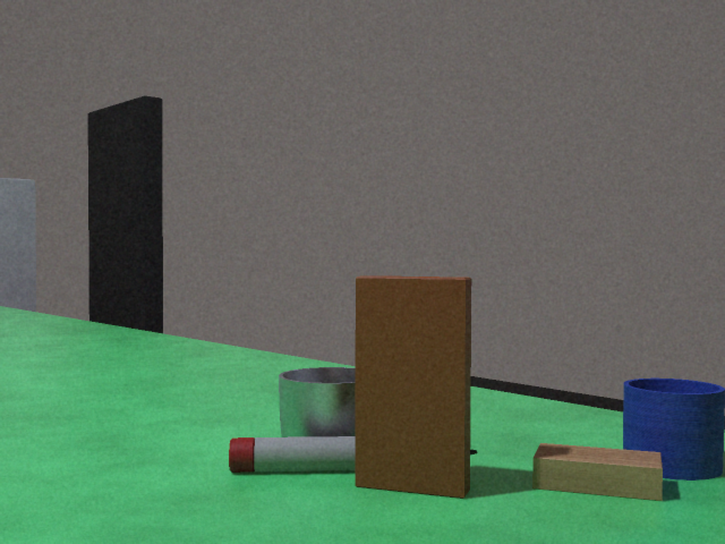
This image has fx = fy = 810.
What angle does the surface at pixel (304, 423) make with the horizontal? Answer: approx. 87 deg
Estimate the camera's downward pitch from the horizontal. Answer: approx. 2 deg
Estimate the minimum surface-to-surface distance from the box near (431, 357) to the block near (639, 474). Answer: approx. 0.033 m
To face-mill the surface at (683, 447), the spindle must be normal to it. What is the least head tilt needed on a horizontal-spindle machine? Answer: approx. 1 deg
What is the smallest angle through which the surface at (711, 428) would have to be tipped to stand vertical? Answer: approx. 1 deg
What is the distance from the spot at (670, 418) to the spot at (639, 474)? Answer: approx. 0.049 m
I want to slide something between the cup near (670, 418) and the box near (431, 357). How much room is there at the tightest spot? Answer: approx. 0.102 m
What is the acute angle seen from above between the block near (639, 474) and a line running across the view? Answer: approx. 19 deg
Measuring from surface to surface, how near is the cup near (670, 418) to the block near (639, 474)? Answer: approx. 0.010 m
